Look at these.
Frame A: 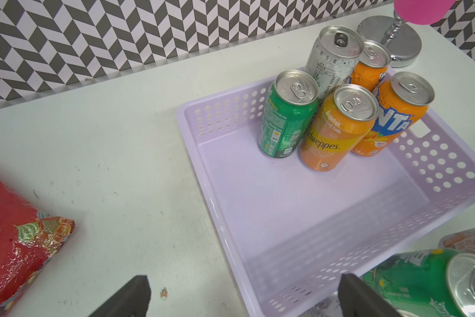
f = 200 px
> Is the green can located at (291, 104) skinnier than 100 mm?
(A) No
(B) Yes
(B)
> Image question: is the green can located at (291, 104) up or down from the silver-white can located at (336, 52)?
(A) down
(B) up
(A)
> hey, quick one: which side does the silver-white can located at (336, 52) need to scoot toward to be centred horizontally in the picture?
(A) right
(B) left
(B)
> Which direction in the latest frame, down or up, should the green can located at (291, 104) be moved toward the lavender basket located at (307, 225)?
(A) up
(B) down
(B)
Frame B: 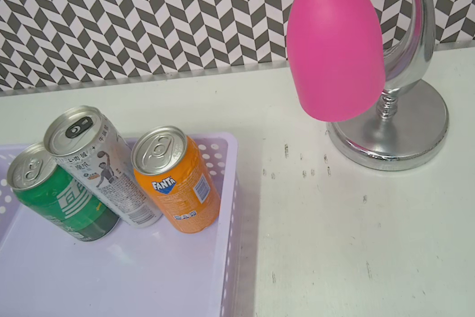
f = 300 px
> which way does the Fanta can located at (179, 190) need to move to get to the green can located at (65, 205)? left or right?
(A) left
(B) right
(A)
